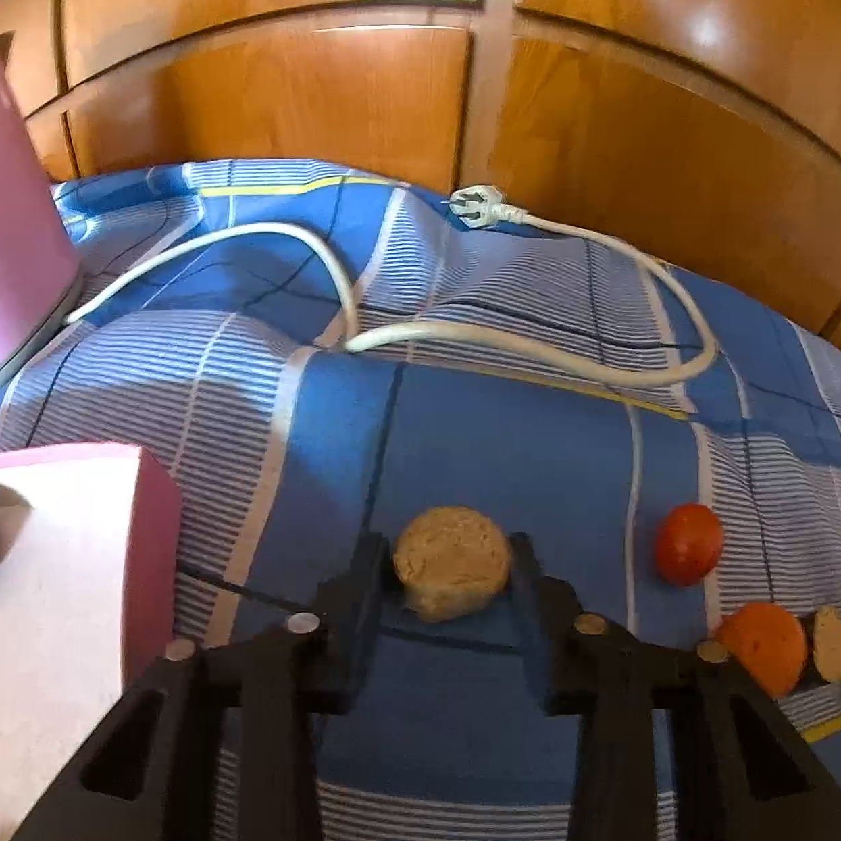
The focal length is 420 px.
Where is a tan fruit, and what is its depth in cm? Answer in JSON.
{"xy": [451, 563], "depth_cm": 10.4}
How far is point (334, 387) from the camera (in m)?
0.140
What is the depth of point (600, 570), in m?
0.131
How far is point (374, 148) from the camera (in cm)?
23.7
